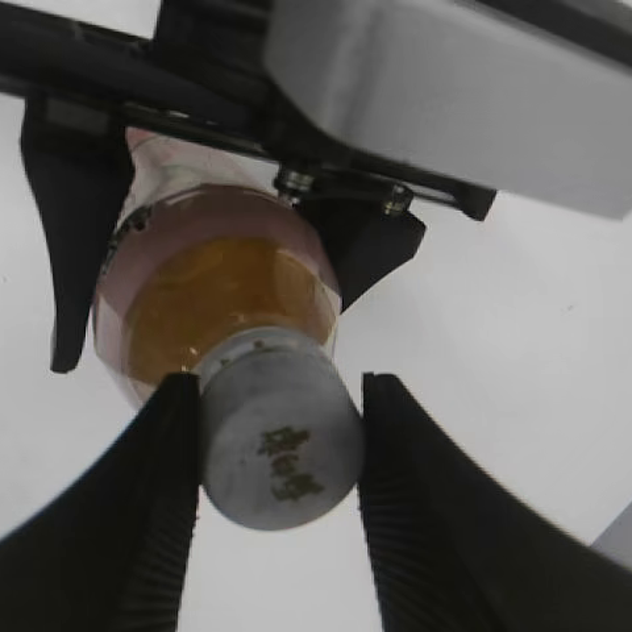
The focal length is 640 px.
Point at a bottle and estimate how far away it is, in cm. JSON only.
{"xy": [216, 289], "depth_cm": 13.8}
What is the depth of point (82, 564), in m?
0.066
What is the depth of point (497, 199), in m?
0.364
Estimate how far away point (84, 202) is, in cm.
15.0
